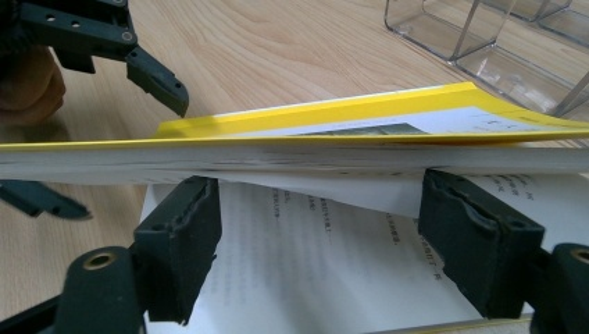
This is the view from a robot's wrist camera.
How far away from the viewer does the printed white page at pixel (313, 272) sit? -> 6.1 inches
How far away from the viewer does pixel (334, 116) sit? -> 8.3 inches
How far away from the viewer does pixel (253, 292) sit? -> 6.0 inches
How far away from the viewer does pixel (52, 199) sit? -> 5.4 inches
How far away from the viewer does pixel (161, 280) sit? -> 2.6 inches
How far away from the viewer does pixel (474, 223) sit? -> 2.8 inches
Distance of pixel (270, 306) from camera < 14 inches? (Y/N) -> Y
